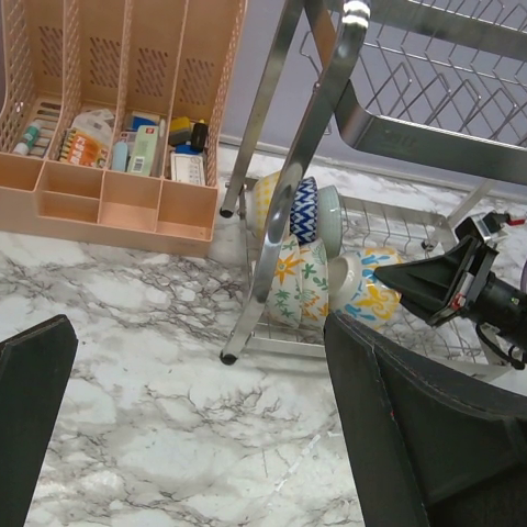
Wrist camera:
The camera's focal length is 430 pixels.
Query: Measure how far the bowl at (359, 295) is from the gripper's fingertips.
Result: 391mm
